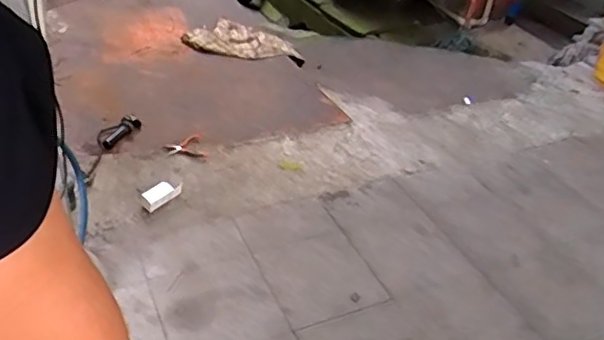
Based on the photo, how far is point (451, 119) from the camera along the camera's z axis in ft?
7.317

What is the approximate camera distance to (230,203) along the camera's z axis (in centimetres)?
178.5

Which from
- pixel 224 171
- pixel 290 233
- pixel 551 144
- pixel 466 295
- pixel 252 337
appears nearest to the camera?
pixel 252 337

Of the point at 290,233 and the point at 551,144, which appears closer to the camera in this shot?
the point at 290,233

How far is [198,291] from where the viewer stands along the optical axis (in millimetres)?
1491

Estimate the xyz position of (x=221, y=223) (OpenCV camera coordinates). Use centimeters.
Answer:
(-23.9, 15.9, 170.6)

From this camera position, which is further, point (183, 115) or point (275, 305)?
point (183, 115)

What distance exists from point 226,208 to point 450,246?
2.252 ft

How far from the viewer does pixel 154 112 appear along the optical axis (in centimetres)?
198.0

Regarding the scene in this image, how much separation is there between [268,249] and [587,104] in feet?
5.318

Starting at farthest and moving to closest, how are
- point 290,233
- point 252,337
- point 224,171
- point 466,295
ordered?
point 224,171
point 290,233
point 466,295
point 252,337

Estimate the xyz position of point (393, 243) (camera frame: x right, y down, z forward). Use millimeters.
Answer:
(268, 215, 1684)

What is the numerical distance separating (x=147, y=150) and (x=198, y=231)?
367 mm

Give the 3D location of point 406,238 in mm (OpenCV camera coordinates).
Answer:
(314, 206, 1729)

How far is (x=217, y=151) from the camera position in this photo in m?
1.904

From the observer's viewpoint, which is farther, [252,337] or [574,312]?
[574,312]

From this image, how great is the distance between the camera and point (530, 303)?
1.554 m

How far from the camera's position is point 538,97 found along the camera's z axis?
8.086ft

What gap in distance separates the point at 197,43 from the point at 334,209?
1.122m

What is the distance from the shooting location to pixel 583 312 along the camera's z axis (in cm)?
155.6

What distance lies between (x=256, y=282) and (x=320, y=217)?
0.330 meters

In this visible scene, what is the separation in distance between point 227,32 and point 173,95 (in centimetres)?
60.0

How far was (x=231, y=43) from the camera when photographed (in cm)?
252.1
